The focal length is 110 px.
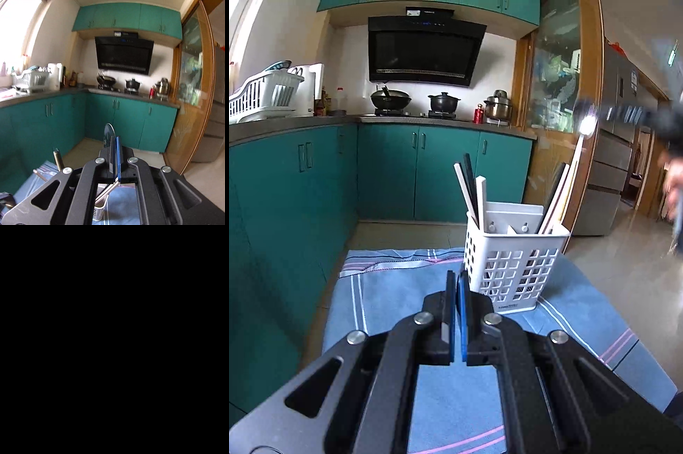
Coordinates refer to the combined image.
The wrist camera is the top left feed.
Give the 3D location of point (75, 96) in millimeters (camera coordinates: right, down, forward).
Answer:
(-425, -181, 1165)

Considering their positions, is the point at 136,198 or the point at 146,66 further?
the point at 146,66

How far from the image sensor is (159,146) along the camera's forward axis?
1.40 meters

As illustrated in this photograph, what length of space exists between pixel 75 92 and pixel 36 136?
64.8 cm

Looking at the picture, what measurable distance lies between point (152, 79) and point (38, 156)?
1.90m

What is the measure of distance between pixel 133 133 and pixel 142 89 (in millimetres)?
790

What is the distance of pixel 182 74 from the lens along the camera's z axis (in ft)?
4.06

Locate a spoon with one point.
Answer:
[108, 133]

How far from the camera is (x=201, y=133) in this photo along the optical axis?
2.147ft

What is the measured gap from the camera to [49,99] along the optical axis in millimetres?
770

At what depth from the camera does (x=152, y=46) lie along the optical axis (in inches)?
48.11

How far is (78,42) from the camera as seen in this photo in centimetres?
161.3

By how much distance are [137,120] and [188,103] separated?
696mm

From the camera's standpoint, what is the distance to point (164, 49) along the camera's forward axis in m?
1.51

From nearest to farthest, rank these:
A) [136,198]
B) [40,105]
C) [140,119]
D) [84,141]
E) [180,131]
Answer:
[136,198] < [40,105] < [180,131] < [140,119] < [84,141]

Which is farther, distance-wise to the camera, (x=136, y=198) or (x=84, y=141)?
(x=84, y=141)

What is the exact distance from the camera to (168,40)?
1.23 meters

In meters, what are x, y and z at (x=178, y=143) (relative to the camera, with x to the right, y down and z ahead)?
(0.778, 0.369, 1.044)
